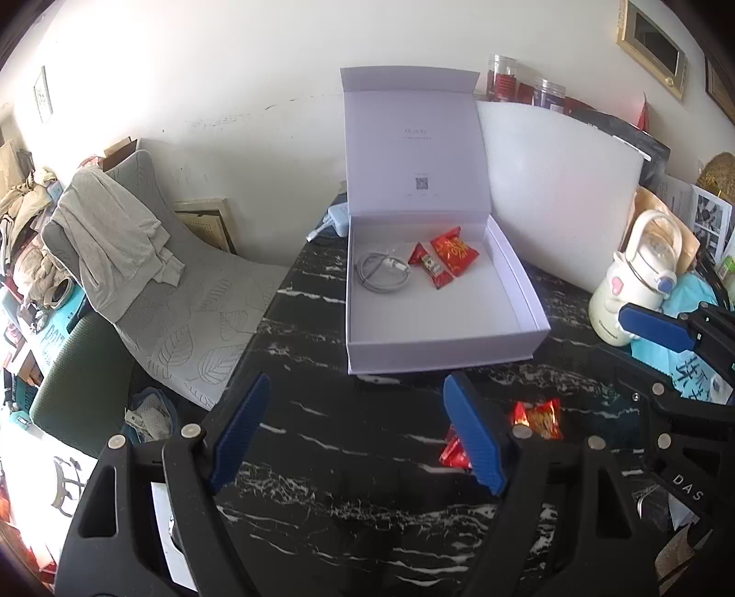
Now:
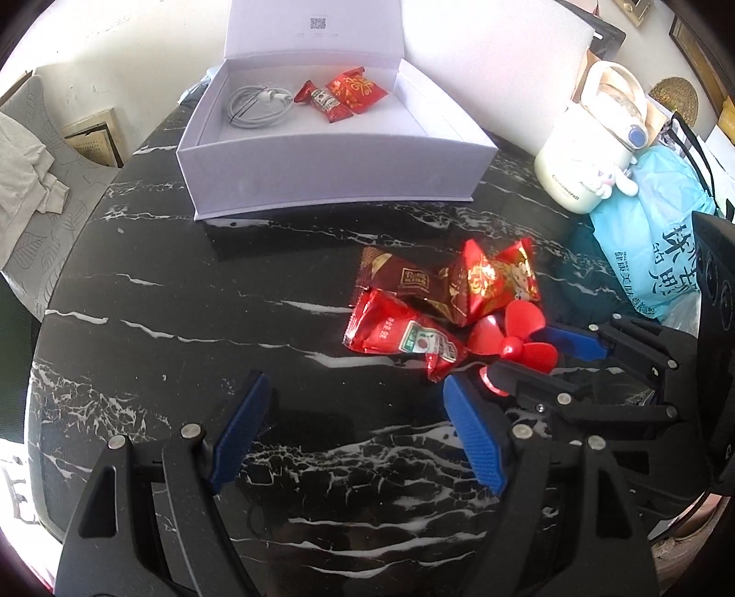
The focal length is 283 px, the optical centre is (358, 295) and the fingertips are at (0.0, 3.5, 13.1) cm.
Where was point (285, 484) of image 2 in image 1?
[395, 530]
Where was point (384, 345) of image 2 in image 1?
[461, 463]
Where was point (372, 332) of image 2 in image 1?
[456, 456]
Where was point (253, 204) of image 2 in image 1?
[390, 369]
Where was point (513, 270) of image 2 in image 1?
[545, 418]
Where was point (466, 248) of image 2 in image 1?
[518, 406]
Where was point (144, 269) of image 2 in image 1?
[312, 402]
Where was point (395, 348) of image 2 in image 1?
[467, 465]
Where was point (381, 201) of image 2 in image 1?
[470, 367]
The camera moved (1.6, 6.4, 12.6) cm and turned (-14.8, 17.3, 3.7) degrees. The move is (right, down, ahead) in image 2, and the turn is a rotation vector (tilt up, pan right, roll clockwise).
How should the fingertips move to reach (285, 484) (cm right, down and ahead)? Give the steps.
In image 1: (395, 530)
Lens distortion: too large to triangulate
Depth: about 11.1 cm
Right of the camera: about -3.5 cm
Down from the camera: about 9.2 cm
Offset = (right, down, depth) - fingertips = (-3.5, 9.2, 11.1) - (0.0, 3.5, 13.1) = (-3.5, 5.7, -2.0) cm
Is that point where the fingertips would close? no
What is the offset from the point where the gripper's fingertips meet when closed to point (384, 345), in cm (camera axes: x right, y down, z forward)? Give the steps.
In image 1: (461, 463)
Lens distortion: too large to triangulate
Depth: about 14.0 cm
Right of the camera = (x - centre x) * depth / focal length = (384 - 358) * 14.0 / 283 = 1.3 cm
Down from the camera = (y - centre y) * depth / focal length = (345 - 295) * 14.0 / 283 = 2.5 cm
Offset = (right, down, depth) - fingertips = (1.3, 2.5, 14.0) - (0.0, 3.5, 13.1) = (1.3, -1.0, 0.9) cm
Is that point where the fingertips would close? maybe
